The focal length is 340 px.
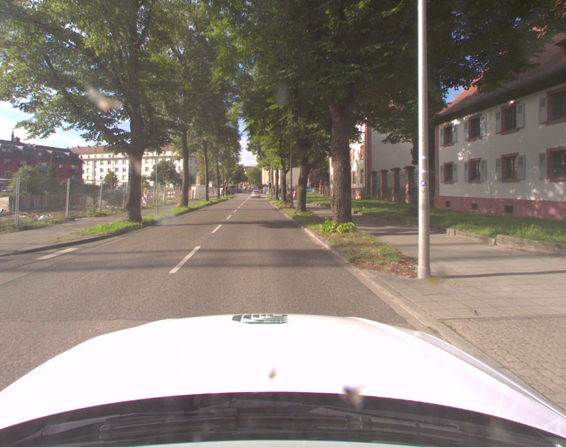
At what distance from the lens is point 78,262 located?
742cm

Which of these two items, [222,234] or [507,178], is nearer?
[222,234]

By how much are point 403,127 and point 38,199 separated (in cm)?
7198

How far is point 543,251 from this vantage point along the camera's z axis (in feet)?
26.9

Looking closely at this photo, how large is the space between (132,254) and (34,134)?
38.1 ft

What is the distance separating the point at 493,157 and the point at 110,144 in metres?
22.5

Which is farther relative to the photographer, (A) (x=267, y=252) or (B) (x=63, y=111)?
(B) (x=63, y=111)

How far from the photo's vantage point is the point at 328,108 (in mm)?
11100

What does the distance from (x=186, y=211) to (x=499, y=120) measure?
21.5 metres

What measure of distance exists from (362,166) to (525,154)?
94.2ft

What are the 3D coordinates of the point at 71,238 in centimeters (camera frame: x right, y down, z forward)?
(-668, 48, 1031)

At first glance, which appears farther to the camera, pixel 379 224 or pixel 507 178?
pixel 507 178

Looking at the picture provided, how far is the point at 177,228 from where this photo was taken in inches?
567

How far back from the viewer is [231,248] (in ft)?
29.6

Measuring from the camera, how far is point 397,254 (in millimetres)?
7661

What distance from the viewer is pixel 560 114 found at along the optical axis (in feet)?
63.5

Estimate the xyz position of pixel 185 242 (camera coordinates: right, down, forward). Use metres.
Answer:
(-2.96, 0.54, 10.14)

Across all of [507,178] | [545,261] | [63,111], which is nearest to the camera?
[545,261]

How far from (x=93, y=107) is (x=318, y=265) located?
12930 millimetres

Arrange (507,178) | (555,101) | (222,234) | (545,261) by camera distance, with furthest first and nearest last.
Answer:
(507,178) → (555,101) → (222,234) → (545,261)

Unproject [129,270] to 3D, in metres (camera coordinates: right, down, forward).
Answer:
(-3.05, 0.90, 6.63)

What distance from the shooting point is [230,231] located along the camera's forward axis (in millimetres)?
12880

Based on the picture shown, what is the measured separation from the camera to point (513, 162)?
21.6m
